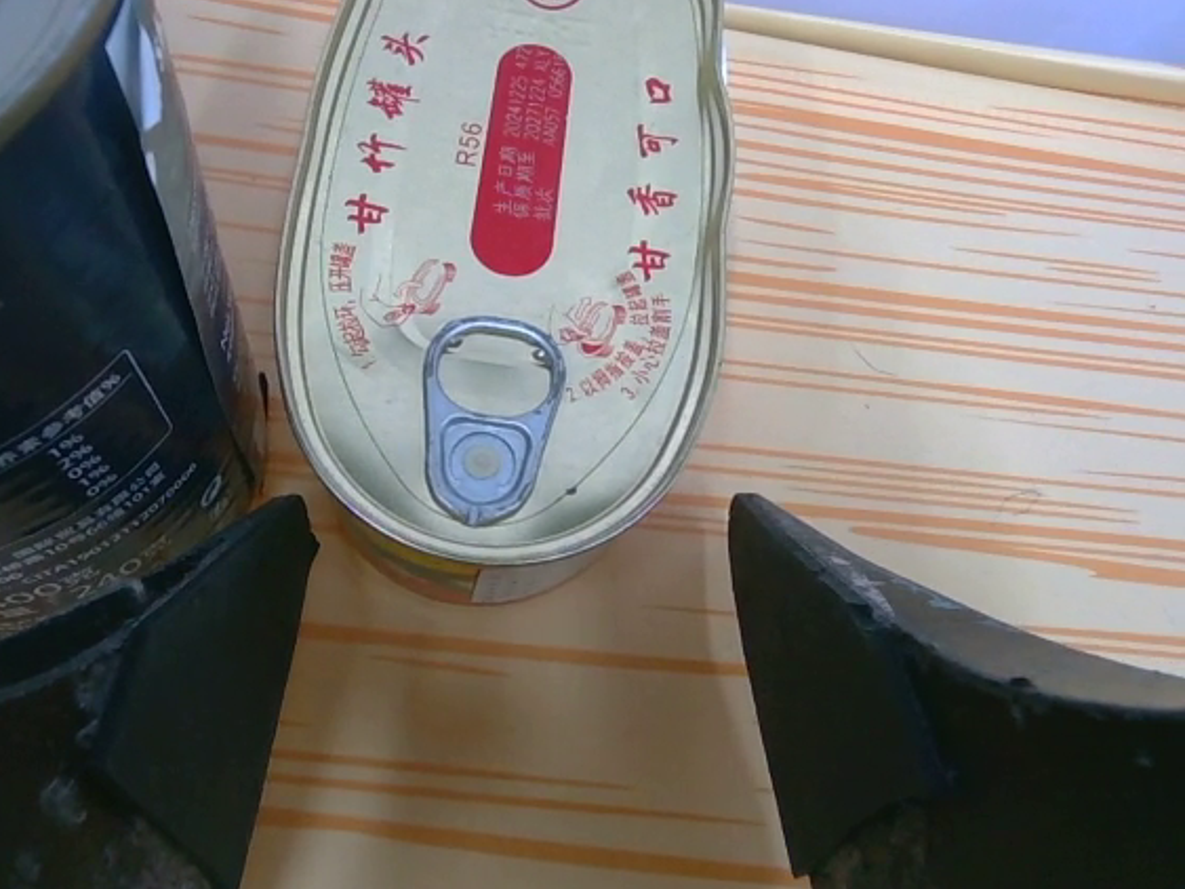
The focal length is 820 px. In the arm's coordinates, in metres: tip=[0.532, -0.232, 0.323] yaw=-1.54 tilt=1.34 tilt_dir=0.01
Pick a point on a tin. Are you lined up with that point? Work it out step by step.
Tin: pixel (504, 281)
Spot straight below the gripper: (515, 513)
Gap right in the image ≈ -0.005 m
Gap up in the image ≈ 0.027 m
Image right, in the arm's axes = (cos(yaw), sin(yaw)) = (cos(-1.54), sin(-1.54)) = (0.031, -1.000)
Image up, in the arm's axes = (-sin(yaw), cos(yaw)) = (1.000, 0.031)
Move = gap right × image right + gap up × image up = -0.005 × (0.031, -1.000) + 0.027 × (1.000, 0.031) = (0.027, 0.006) m
New position = tip + move = (0.532, -0.232) + (0.027, 0.006) = (0.559, -0.226) m
Length of the move = √(0.027² + 0.006²) = 0.028 m
Lined up (within 0.02 m)? 0.028 ≥ 0.02, so no
